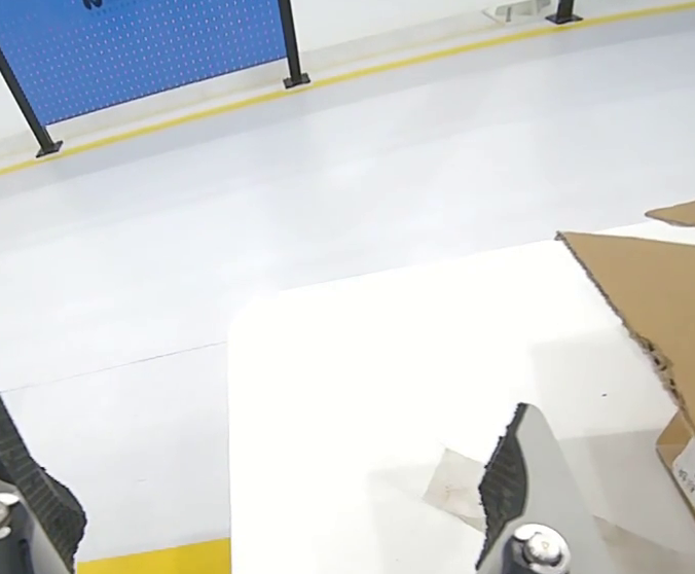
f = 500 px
Q: ok so the surface at x=410, y=381 and the surface at x=94, y=239, which one is further away from the camera in this shot
A: The surface at x=94, y=239.
Q: ok so the surface at x=600, y=66 and the surface at x=309, y=571, which one is further away from the camera in this shot
A: The surface at x=600, y=66.
Q: ok so the surface at x=225, y=116 and the surface at x=587, y=215, which one is further away from the camera in this shot
A: The surface at x=225, y=116.
Q: What's the straight distance from the surface at x=309, y=571 over to the surface at x=410, y=381 in metres?
A: 0.18 m.
Q: The surface at x=135, y=210 is how far from the camera in metres?
A: 2.00 m.
